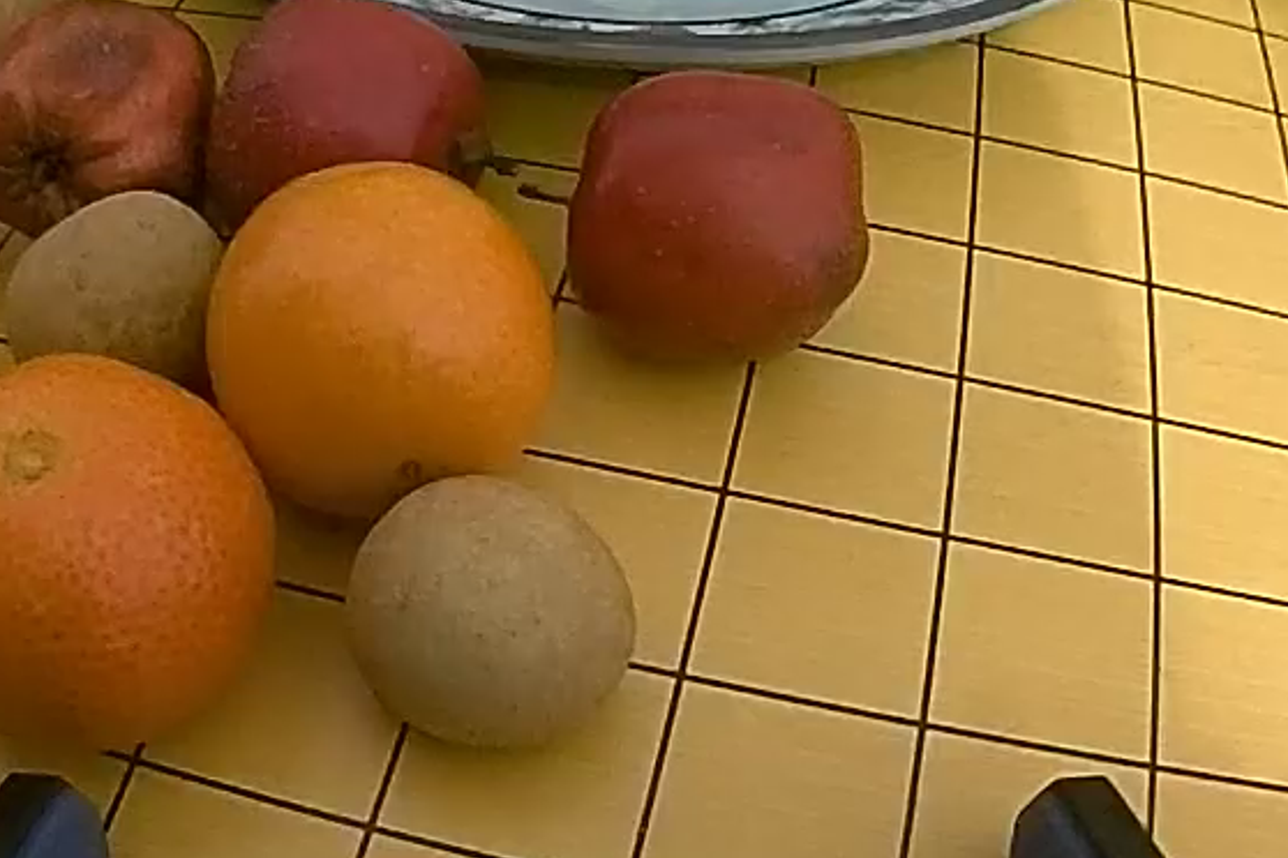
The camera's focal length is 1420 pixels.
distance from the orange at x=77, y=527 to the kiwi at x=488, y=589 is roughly 0.034 meters
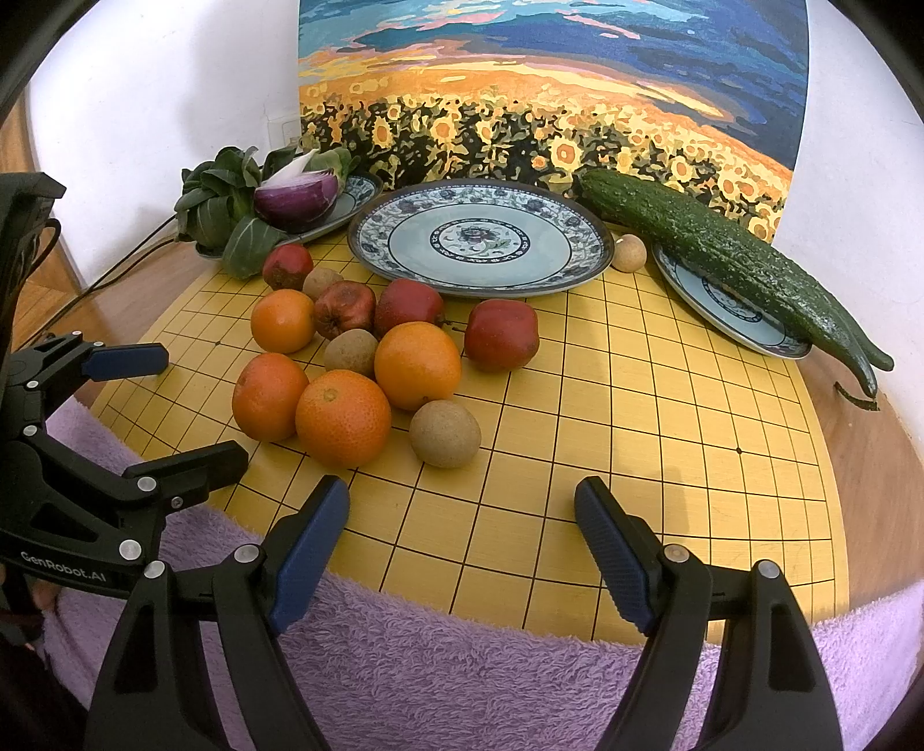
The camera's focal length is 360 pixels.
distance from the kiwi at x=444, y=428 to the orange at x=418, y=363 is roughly 0.026 meters
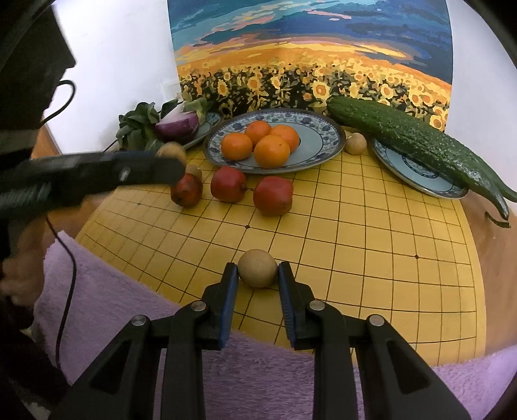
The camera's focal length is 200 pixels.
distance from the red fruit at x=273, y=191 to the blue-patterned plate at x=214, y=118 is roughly 0.249 meters
